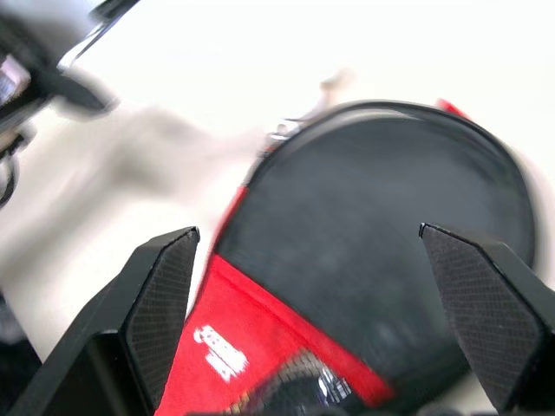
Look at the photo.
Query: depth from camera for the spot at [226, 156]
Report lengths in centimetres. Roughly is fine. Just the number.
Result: 29
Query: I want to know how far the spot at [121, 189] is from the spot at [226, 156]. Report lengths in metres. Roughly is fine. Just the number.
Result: 0.11
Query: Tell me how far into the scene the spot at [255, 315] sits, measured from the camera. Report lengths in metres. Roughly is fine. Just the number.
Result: 0.19
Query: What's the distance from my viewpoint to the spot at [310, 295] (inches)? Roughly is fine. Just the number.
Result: 8
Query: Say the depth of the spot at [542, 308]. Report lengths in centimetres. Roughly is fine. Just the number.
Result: 6
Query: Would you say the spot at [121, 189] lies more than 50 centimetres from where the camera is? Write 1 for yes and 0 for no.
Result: 0
